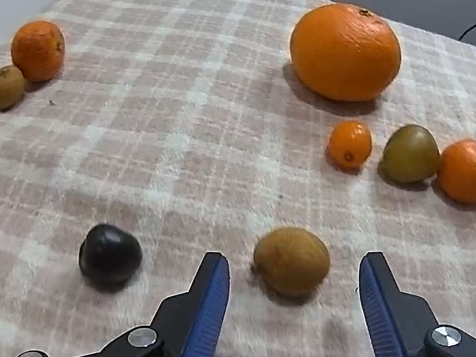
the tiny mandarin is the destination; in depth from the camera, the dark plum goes farther
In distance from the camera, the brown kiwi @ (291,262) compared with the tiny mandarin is closer.
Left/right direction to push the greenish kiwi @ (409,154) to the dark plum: left.
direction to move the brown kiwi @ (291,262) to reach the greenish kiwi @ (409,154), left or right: right
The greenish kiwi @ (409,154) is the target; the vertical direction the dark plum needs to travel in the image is up.
